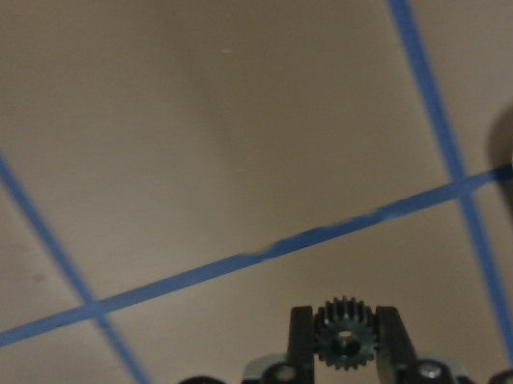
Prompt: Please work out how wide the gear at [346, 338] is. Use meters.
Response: 0.018

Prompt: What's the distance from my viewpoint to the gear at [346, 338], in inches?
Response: 5.5

